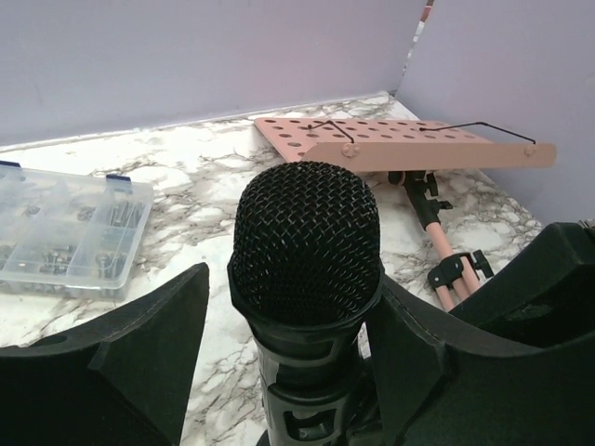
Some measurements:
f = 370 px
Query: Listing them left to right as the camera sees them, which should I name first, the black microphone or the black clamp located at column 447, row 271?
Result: the black microphone
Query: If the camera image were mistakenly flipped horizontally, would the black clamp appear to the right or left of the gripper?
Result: left
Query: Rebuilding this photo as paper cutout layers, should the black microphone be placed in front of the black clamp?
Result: yes
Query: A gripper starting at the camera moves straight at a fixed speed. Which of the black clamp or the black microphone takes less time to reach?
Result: the black microphone
